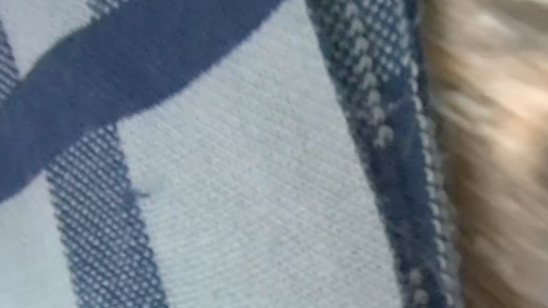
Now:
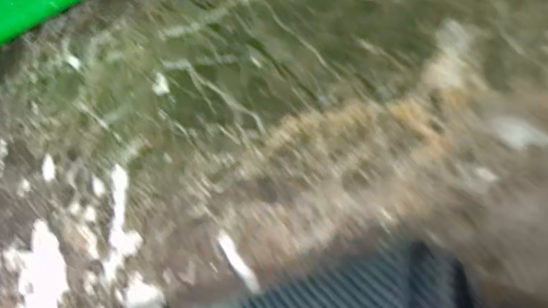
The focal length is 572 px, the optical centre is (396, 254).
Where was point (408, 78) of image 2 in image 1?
out of view
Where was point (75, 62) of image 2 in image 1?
out of view
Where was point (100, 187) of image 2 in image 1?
out of view
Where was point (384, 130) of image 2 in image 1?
out of view
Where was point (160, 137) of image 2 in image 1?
out of view
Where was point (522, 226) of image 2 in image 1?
out of view
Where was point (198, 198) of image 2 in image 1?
out of view
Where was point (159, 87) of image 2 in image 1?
out of view
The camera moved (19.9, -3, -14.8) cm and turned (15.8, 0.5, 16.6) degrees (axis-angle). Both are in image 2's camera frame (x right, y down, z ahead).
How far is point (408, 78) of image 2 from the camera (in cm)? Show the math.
Same point in image 1: out of view, so can't triangulate
Depth ≈ 15.0 cm
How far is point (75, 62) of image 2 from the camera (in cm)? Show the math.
Same point in image 1: out of view, so can't triangulate
Depth ≈ 22.4 cm
